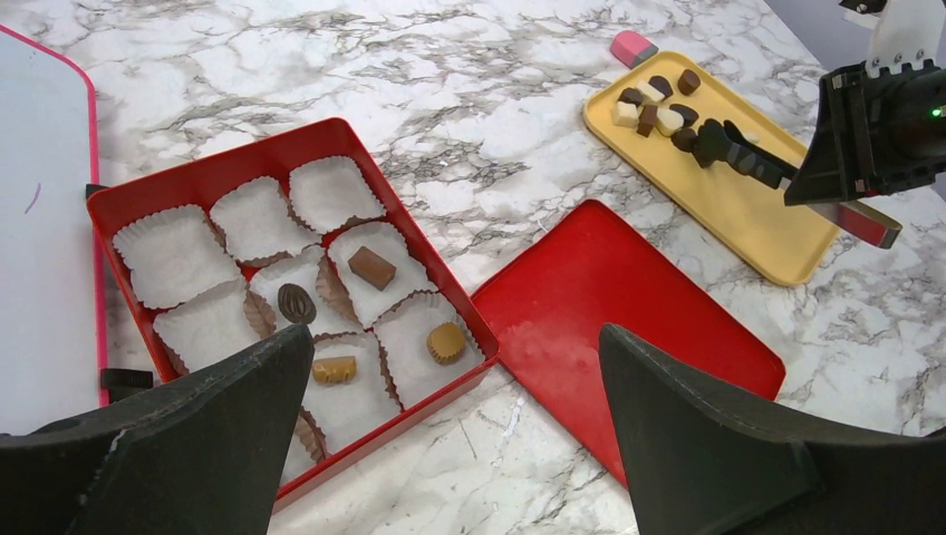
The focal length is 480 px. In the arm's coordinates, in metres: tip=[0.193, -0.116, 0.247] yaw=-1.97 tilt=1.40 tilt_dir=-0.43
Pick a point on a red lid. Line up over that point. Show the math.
Red lid: pixel (592, 278)
Where the gripper would land: (404, 460)
Offset right in the picture ≈ 0.165 m
Offset up in the picture ≈ 0.166 m
Picture right, in the arm's axes = (cos(yaw), sin(yaw)) = (cos(-1.97), sin(-1.97)) = (-0.389, -0.921)
Picture up, in the arm's axes = (-sin(yaw), cos(yaw)) = (0.921, -0.389)
Move = offset right × picture right + offset up × picture up = 0.165 × (-0.389, -0.921) + 0.166 × (0.921, -0.389) = (0.089, -0.217) m
New position = tip + move = (0.193, -0.116) + (0.089, -0.217) = (0.282, -0.333) m
Length of the move = √(0.089² + (-0.217)²) = 0.235 m
Already lined up (within 0.02 m)? 0.235 ≥ 0.02, so no
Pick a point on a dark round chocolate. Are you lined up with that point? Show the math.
Dark round chocolate: pixel (297, 307)
Where the gripper would land: (404, 460)
Offset right in the picture ≈ -0.091 m
Offset up in the picture ≈ 0.107 m
Picture right, in the arm's axes = (cos(yaw), sin(yaw)) = (cos(-1.97), sin(-1.97)) = (-0.389, -0.921)
Picture up, in the arm's axes = (-sin(yaw), cos(yaw)) = (0.921, -0.389)
Move = offset right × picture right + offset up × picture up = -0.091 × (-0.389, -0.921) + 0.107 × (0.921, -0.389) = (0.134, 0.042) m
New position = tip + move = (0.193, -0.116) + (0.134, 0.042) = (0.327, -0.074) m
Length of the move = √(0.134² + 0.042²) = 0.140 m
Lined up (within 0.02 m)? 0.140 ≥ 0.02, so no
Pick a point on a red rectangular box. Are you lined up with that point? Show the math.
Red rectangular box: pixel (195, 183)
Where the gripper would land: (404, 460)
Offset right in the picture ≈ -0.180 m
Offset up in the picture ≈ 0.193 m
Picture right, in the arm's axes = (cos(yaw), sin(yaw)) = (cos(-1.97), sin(-1.97)) = (-0.389, -0.921)
Picture up, in the arm's axes = (-sin(yaw), cos(yaw)) = (0.921, -0.389)
Move = offset right × picture right + offset up × picture up = -0.180 × (-0.389, -0.921) + 0.193 × (0.921, -0.389) = (0.248, 0.091) m
New position = tip + move = (0.193, -0.116) + (0.248, 0.091) = (0.441, -0.025) m
Length of the move = √(0.248² + 0.091²) = 0.264 m
Lined up (within 0.02 m)? 0.264 ≥ 0.02, so no
